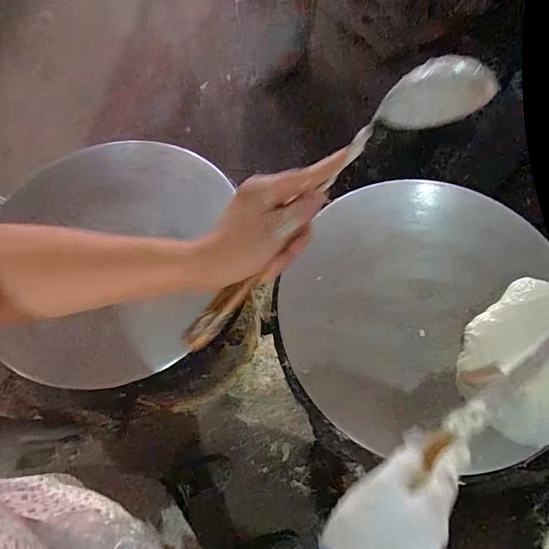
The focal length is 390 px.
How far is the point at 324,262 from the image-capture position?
526mm

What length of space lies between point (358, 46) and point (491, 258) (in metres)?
1.751

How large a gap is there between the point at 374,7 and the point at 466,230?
64.77 inches

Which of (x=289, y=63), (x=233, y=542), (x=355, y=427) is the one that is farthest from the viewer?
(x=289, y=63)

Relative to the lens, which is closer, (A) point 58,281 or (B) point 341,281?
(A) point 58,281

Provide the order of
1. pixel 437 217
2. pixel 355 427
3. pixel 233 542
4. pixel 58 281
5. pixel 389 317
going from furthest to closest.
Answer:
pixel 233 542 > pixel 437 217 > pixel 389 317 > pixel 355 427 > pixel 58 281

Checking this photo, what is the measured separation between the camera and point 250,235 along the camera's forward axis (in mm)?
323

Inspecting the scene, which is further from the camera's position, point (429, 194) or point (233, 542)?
point (233, 542)

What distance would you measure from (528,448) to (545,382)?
0.076 meters

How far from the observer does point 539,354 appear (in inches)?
17.92

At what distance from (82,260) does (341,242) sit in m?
0.332

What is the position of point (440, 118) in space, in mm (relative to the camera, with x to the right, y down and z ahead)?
(162, -152, 386)

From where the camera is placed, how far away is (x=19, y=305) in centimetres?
31.4

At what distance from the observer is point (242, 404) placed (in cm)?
91.5

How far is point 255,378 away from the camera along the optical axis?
2.795 ft

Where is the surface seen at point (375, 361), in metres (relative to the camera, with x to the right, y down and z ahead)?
(0.121, 0.105, 0.472)

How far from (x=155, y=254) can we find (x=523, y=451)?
17.29 inches

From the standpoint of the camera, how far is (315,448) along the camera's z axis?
48.69 inches

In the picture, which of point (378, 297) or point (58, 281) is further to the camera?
point (378, 297)

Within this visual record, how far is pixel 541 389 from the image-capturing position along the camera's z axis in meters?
0.447

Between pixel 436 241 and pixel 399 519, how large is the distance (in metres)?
0.346

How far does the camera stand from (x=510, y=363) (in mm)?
450

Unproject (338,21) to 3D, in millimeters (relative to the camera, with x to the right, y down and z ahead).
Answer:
(307, -1207, 1881)
